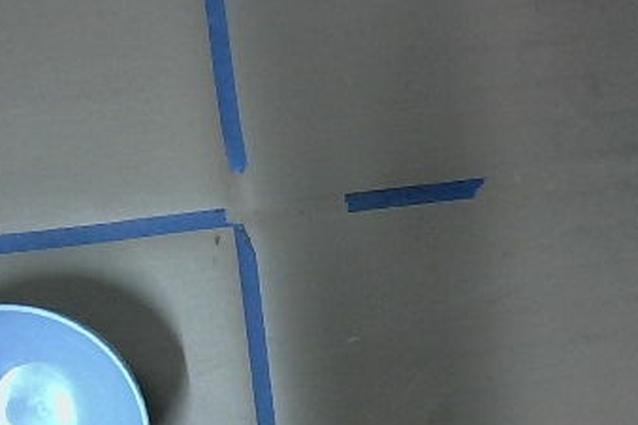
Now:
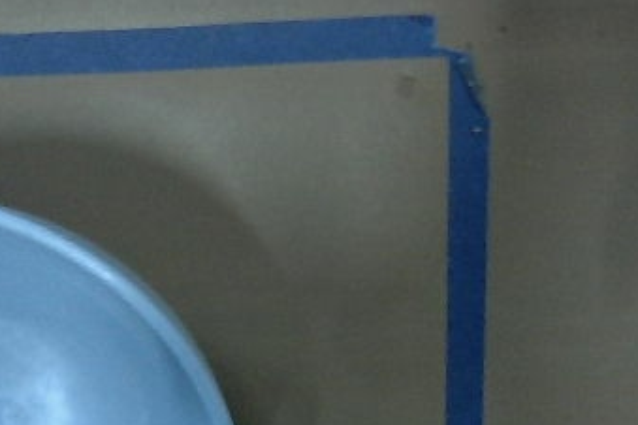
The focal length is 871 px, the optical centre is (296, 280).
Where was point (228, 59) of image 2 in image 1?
[135, 234]
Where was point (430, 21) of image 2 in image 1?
[224, 211]
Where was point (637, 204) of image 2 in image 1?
[328, 285]
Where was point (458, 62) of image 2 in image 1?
[238, 228]
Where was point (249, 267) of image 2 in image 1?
[153, 329]
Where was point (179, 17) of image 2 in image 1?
[112, 218]
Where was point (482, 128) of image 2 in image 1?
[253, 257]
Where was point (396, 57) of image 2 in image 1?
[210, 228]
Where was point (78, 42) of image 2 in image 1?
[67, 232]
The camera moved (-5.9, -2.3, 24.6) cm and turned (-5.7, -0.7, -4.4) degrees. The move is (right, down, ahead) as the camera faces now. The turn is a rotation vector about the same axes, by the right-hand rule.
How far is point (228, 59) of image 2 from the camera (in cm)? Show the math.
Match in image 1: (135, 234)
Lens distortion: small
Without the rotation = (135, 234) rotated by (5.7, 0.7, 4.4) degrees = (152, 135)
Shift in x = 152 - 228 = -76 px
Pixels from centre = 152 - 296 = -144 px
Depth = (focal length · move right - pixels from centre · move ahead) / shift = (871 · (-5.9) - (-144) · 24.6) / (-76) = (-5138.9 - (-3542.4)) / (-76) = -1596.5 / (-76) = 21.0 cm
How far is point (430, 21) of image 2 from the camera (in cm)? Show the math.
Match in image 1: (224, 211)
Lens distortion: small
Without the rotation = (224, 211) rotated by (5.7, 0.7, 4.4) degrees = (243, 118)
Shift in x = 243 - 430 = -187 px
Pixels from centre = 243 - 296 = -53 px
Depth = (focal length · move right - pixels from centre · move ahead) / shift = (871 · (-5.9) - (-53) · 24.6) / (-187) = (-5138.9 - (-1303.8)) / (-187) = -3835.1 / (-187) = 20.5 cm
